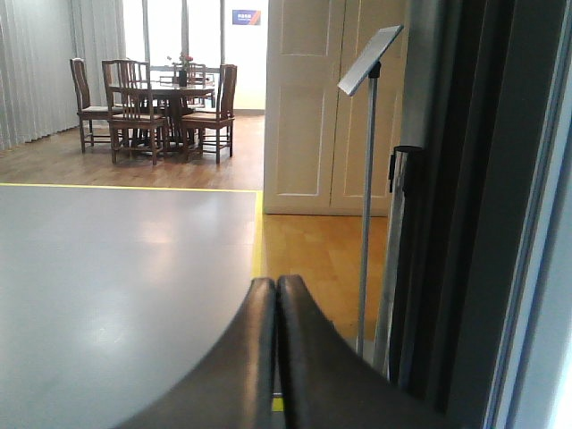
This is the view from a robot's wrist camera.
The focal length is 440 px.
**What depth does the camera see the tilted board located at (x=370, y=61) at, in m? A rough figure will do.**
approx. 1.16 m

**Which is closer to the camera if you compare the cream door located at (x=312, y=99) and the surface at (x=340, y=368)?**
the surface at (x=340, y=368)

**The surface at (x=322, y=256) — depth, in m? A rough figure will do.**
approx. 2.36 m

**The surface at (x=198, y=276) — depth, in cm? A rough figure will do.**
approx. 216 cm

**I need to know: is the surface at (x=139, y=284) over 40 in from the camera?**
yes

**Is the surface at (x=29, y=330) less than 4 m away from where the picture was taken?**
yes

